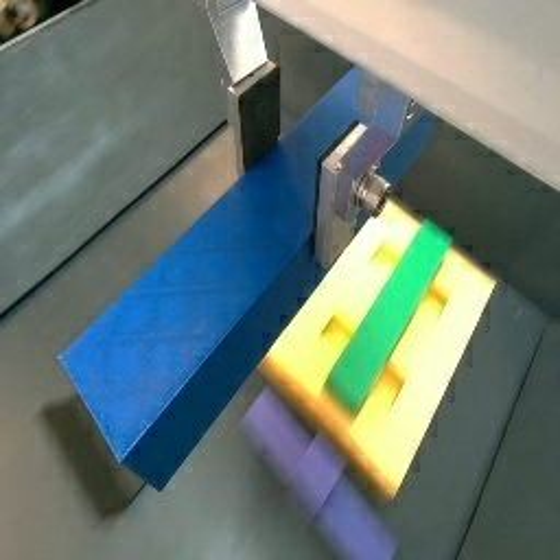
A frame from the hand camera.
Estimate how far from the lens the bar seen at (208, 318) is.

12.7 cm

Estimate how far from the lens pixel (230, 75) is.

13.6 cm

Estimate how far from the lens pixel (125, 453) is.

10.5 cm

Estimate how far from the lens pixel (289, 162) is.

16.0 cm

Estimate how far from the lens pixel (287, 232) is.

14.3 cm

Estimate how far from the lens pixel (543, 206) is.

38.7 cm

